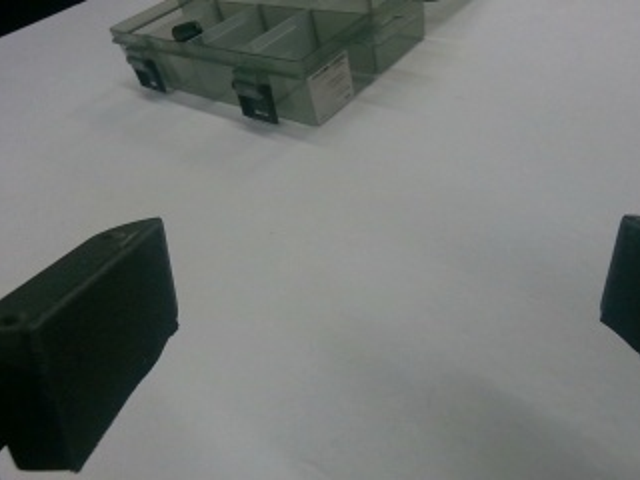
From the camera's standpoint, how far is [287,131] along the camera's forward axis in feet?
0.849

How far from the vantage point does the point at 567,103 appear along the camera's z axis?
0.704 feet

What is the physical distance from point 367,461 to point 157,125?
25.7 centimetres

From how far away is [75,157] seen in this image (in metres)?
0.295

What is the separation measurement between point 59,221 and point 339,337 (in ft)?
0.593

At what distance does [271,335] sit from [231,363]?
0.055 feet

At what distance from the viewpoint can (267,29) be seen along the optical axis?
314 mm

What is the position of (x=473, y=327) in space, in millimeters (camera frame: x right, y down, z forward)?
(52, 30, 144)

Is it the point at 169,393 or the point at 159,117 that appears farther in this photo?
the point at 159,117

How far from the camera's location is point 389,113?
0.248 meters

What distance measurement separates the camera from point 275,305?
6.77 inches

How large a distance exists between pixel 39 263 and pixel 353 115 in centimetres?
18.1

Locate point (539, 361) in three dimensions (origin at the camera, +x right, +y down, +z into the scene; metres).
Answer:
(0.068, 0.038, 0.130)

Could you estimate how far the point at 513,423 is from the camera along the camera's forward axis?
0.120 meters

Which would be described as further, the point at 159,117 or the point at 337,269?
the point at 159,117

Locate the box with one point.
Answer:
(269, 51)

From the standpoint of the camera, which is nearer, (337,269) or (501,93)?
(337,269)

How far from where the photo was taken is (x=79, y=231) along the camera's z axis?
237 millimetres
